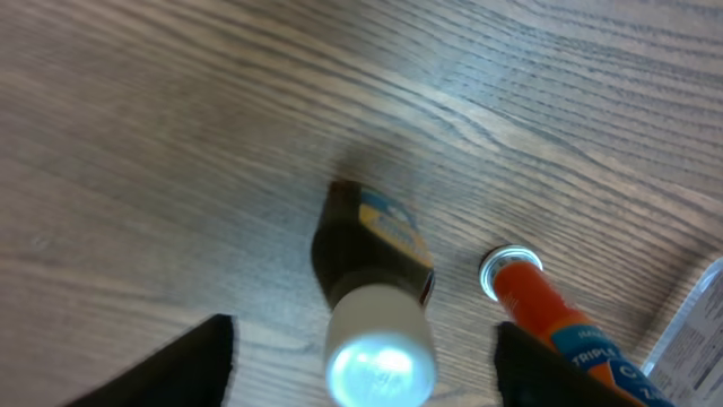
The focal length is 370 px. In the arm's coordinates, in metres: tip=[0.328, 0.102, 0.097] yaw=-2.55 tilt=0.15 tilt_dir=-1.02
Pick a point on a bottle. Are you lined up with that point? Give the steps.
Bottle: pixel (369, 256)
Where the gripper would land: (359, 334)
Offset right in the picture: about 0.003 m
Offset up in the picture: about 0.009 m
Picture right, in the arm's axes = (cos(yaw), sin(yaw)) = (cos(-2.55), sin(-2.55)) = (-0.830, -0.558)
Picture up, in the arm's axes = (-sin(yaw), cos(yaw)) = (0.558, -0.830)
Move = offset right * picture right + offset up * picture up = 0.003 * (-0.830, -0.558) + 0.009 * (0.558, -0.830) = (0.003, -0.009) m
New position = tip + move = (0.328, 0.102) + (0.003, -0.009) = (0.331, 0.093) m
Distance to move = sqrt(0.003^2 + (-0.009)^2) = 0.009 m
Lined up (within 0.02 m)? 0.009 < 0.02, so yes
